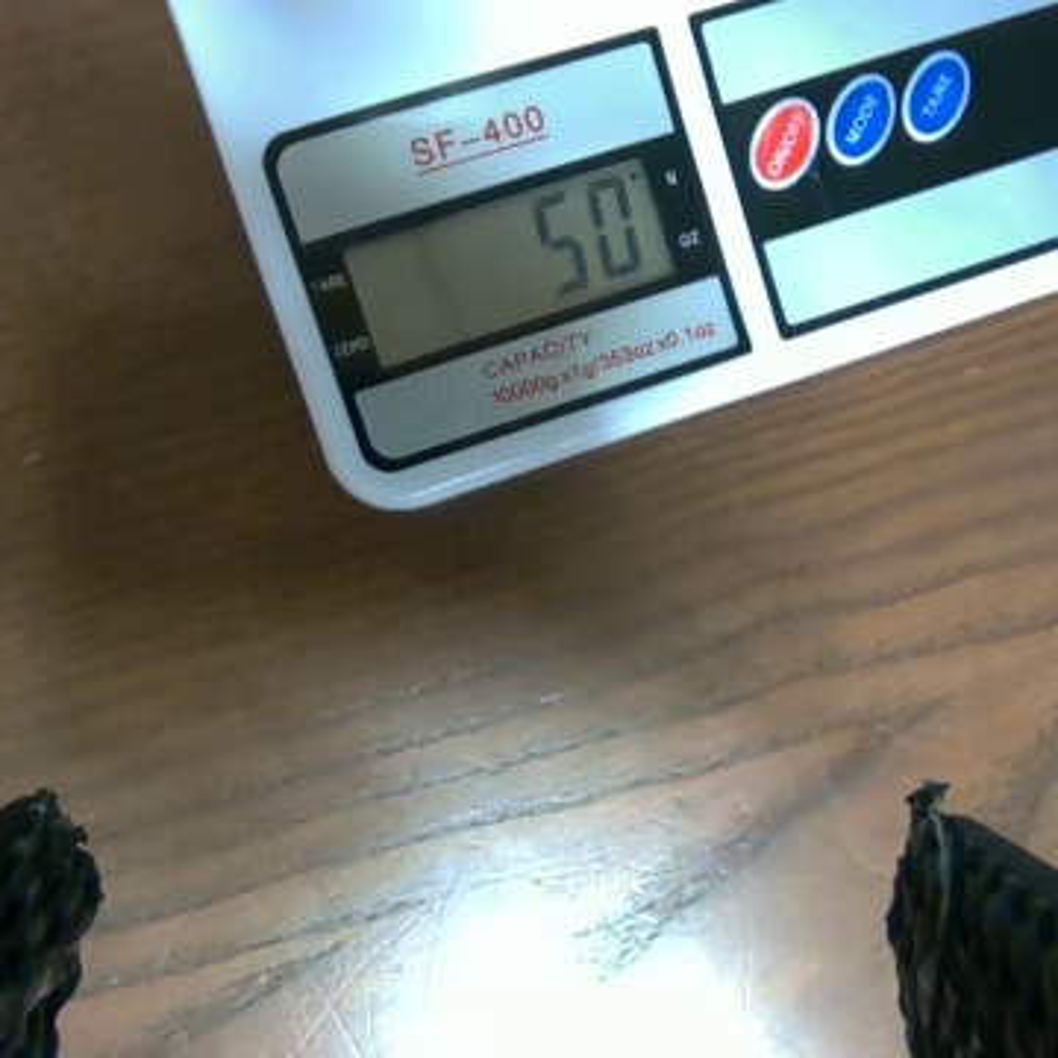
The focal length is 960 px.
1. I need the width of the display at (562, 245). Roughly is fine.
2 centimetres.
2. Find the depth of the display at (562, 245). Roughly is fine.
15 centimetres.
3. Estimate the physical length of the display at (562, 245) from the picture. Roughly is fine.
5 centimetres.
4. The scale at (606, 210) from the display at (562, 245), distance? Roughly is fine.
1 centimetre.
